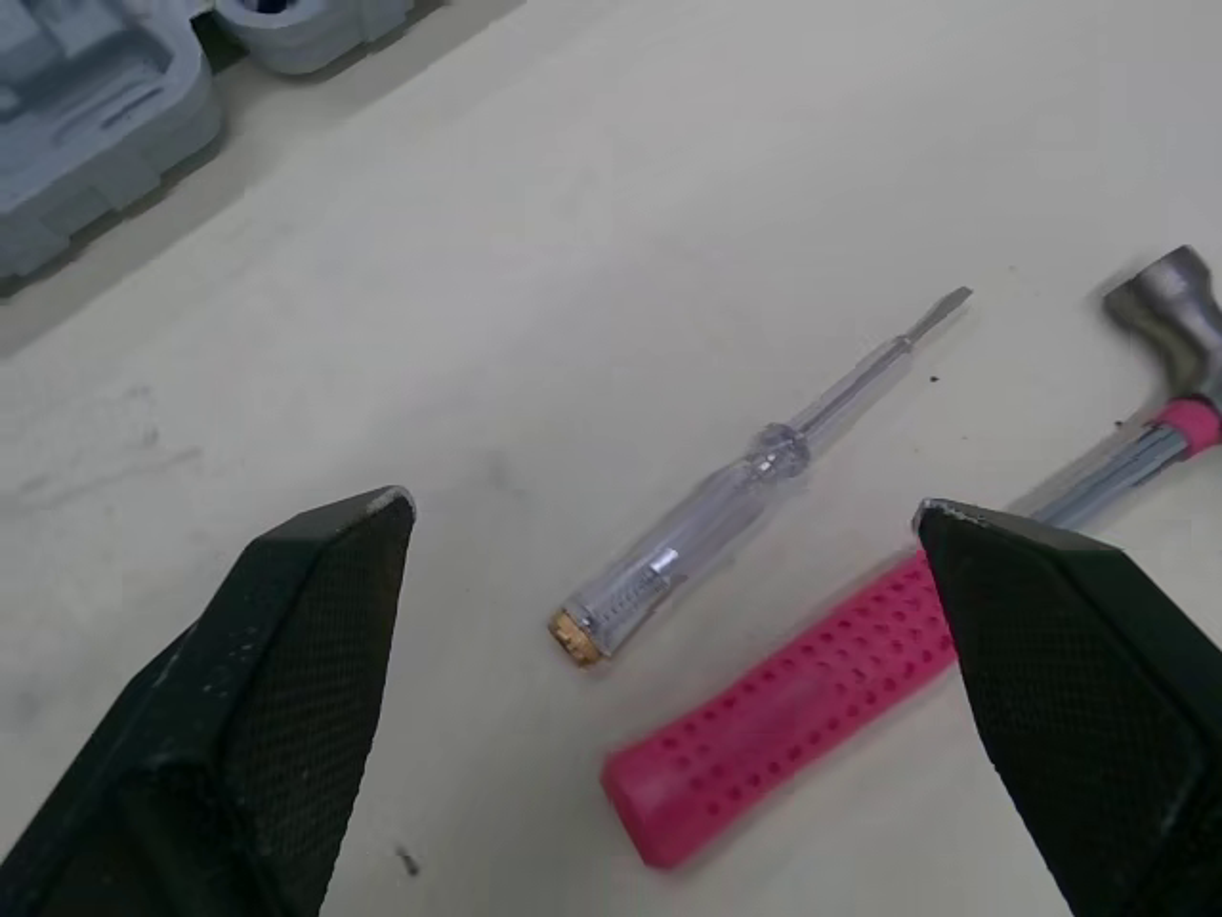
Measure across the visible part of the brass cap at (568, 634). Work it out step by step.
Actual span ≈ 1.3 cm
Edges: (552, 616), (595, 664)
Apparent span = sqrt((595 - 552)^2 + (664 - 616)^2) = 64 px
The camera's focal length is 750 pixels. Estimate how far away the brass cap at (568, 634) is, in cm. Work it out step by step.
Depth = focal length * actual span / apparent span = 750 * 1.3 / 64 = 15.2 cm
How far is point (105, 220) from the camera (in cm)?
17.5
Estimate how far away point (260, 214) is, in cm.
17.7
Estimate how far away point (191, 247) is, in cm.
17.4
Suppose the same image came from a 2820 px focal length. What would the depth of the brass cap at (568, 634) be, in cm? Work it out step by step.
Depth = focal length * actual span / apparent span = 2820 * 1.3 / 64 = 57.3 cm
